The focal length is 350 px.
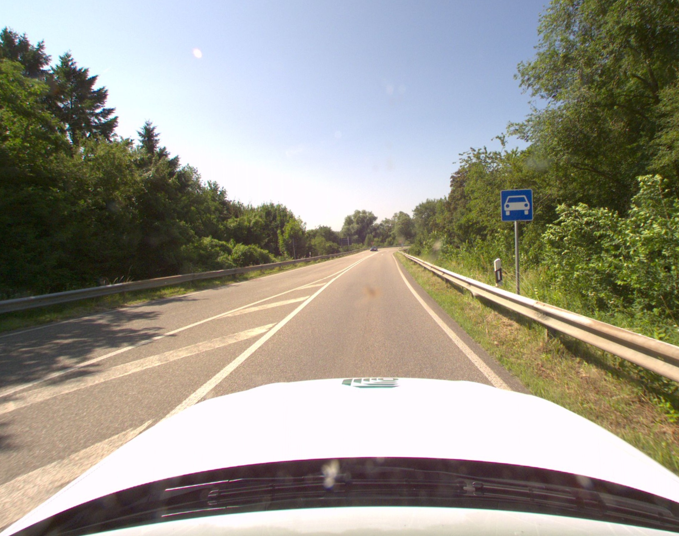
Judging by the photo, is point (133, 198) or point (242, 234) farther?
point (242, 234)

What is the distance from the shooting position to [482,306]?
8069 mm

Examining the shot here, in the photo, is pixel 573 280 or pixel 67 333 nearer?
pixel 67 333

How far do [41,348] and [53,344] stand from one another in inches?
8.7

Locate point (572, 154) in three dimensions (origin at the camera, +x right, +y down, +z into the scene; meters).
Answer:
(8.87, -4.23, 12.31)

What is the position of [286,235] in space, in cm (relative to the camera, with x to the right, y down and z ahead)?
(-709, -440, 4791)

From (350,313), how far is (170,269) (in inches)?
675

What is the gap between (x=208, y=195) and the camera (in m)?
57.0

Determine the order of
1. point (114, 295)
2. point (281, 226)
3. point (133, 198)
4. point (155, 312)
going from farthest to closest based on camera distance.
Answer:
point (281, 226) → point (133, 198) → point (114, 295) → point (155, 312)

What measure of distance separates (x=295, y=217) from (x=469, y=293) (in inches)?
1638

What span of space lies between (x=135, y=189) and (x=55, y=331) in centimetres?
1302

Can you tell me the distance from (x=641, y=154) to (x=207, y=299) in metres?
16.0

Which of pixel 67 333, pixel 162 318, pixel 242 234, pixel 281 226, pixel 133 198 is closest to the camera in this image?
pixel 67 333

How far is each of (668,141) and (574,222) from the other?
5070mm

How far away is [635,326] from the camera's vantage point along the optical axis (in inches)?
263

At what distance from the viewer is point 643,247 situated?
669 centimetres

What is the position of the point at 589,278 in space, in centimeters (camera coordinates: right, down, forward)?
(640, 26, 842)

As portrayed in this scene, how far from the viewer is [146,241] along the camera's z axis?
2235 cm

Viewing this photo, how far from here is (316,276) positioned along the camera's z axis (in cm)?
2023

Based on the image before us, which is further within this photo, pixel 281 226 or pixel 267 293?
pixel 281 226

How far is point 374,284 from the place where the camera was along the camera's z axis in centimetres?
1492

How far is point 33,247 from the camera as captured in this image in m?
13.2

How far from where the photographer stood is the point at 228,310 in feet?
30.3
